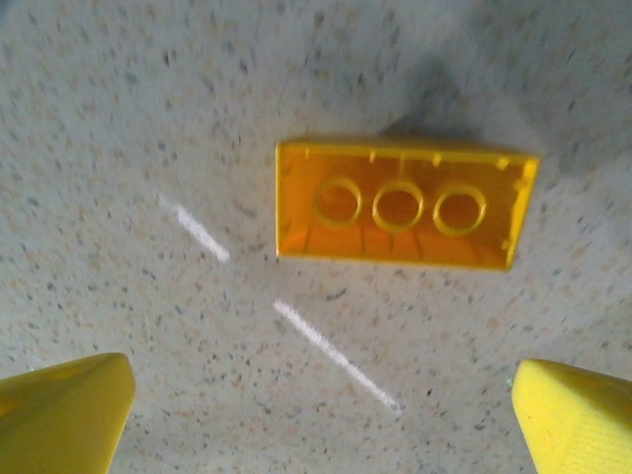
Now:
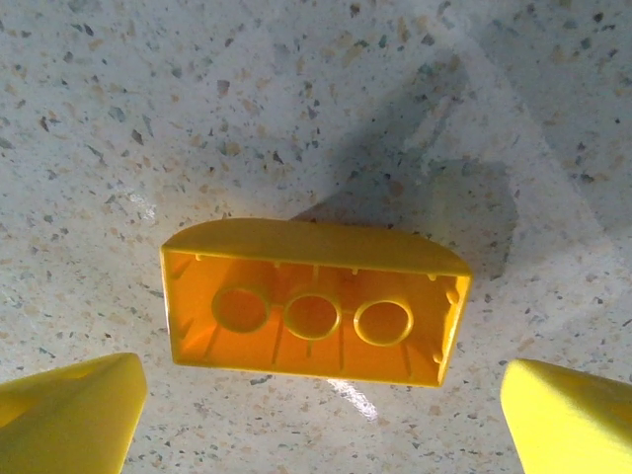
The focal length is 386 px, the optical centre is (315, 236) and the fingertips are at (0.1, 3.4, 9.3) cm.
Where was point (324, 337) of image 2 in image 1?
[408, 227]
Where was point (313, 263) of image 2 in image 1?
[401, 154]
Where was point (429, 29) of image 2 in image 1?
out of view
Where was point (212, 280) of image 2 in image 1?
[314, 178]
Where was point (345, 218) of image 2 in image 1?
[418, 135]
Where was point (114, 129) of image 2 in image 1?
[224, 62]
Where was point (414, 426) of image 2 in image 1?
[474, 338]
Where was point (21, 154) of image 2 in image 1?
[144, 88]
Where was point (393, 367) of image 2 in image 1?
[466, 257]
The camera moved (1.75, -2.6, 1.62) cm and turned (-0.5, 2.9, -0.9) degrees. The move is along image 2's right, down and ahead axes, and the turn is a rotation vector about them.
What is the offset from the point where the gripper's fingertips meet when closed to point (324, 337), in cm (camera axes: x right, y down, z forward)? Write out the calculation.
In image 1: (408, 227)
Lens distortion: small
Without the rotation = (408, 227) rotated by (0.5, -2.9, 0.9) degrees = (388, 225)
Shift in y = 225 - 337 = -112 px
Pixels from centre = 225 - 236 = -11 px
Depth = (focal length · move down - pixels from centre · move ahead) / shift = (386 · (-2.6) - (-11) · 1.62) / (-112) = (-1003.6 - (-17.82)) / (-112) = -985.78 / (-112) = 8.8 cm
Right of the camera = (x - centre x) · depth / focal length = (324 - 315) · 8.8 / 386 = 0.2 cm
Down from the camera = (y - centre y) · depth / focal length = (337 - 236) · 8.8 / 386 = 2.3 cm
Offset = (right, down, depth) - fingertips = (0.2, 2.3, 8.8) - (0.1, 3.4, 9.3) = (0.1, -1.1, -0.5) cm
If I closed now, would that point be between the fingertips? maybe
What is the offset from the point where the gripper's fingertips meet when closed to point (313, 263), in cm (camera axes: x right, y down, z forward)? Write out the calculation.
In image 1: (401, 154)
Lens distortion: small
Without the rotation = (401, 154) rotated by (0.5, -2.9, 0.9) degrees = (382, 153)
Shift in y = 153 - 263 = -110 px
Pixels from centre = 153 - 236 = -83 px
Depth = (focal length · move down - pixels from centre · move ahead) / shift = (386 · (-2.6) - (-83) · 1.62) / (-110) = (-1003.6 - (-134.46)) / (-110) = -869.14 / (-110) = 7.9 cm
Right of the camera = (x - centre x) · depth / focal length = (313 - 315) · 7.9 / 386 = 0.0 cm
Down from the camera = (y - centre y) · depth / focal length = (263 - 236) · 7.9 / 386 = 0.6 cm
Offset = (right, down, depth) - fingertips = (0.0, 0.6, 7.9) - (0.1, 3.4, 9.3) = (-0.1, -2.8, -1.4) cm
If I closed now, would that point be between the fingertips? no
